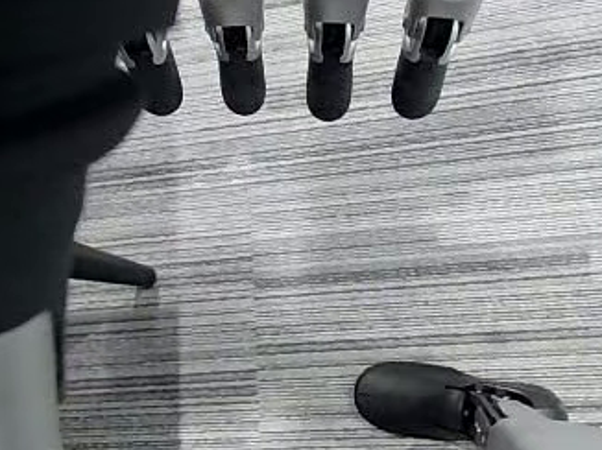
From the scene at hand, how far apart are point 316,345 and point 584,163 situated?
0.31 meters

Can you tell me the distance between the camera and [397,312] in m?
0.57

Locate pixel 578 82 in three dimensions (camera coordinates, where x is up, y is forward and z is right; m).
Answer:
(0.140, 0.589, 0.273)

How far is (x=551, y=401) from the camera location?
1.670 feet

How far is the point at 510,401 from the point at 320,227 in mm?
244

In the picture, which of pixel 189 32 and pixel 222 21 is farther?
pixel 189 32

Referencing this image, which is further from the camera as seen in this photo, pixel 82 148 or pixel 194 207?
pixel 194 207

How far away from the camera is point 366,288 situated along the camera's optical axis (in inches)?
23.09

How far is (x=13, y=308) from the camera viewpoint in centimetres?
6.8

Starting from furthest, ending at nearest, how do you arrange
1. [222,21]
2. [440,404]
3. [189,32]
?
[189,32] → [440,404] → [222,21]

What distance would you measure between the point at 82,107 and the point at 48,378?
4.2cm

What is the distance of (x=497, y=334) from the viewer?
1.803ft

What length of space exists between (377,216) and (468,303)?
0.12m

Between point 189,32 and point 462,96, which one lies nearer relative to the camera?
point 462,96

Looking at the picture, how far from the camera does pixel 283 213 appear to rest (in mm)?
623

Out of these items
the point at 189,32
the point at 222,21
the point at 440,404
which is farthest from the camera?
the point at 189,32

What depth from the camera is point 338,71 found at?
7.84 inches

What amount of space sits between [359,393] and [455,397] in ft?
0.29

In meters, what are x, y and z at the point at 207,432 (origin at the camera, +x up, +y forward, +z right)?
(-0.212, 0.584, -0.095)

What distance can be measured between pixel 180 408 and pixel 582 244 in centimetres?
42.6

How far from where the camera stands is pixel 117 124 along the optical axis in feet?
0.24

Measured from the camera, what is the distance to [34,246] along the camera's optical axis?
68mm

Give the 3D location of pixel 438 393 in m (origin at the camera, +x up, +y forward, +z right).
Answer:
(-0.150, 0.516, 0.122)
